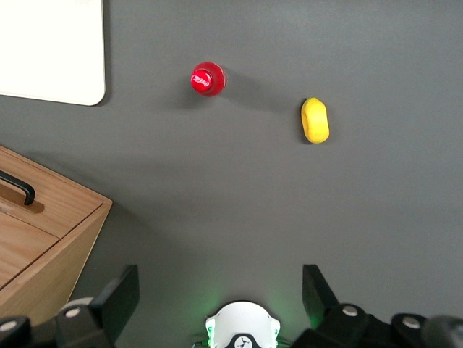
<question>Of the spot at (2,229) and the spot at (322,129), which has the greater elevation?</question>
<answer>It's the spot at (2,229).</answer>
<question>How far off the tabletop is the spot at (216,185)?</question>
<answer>Its height is 0.0 cm.</answer>
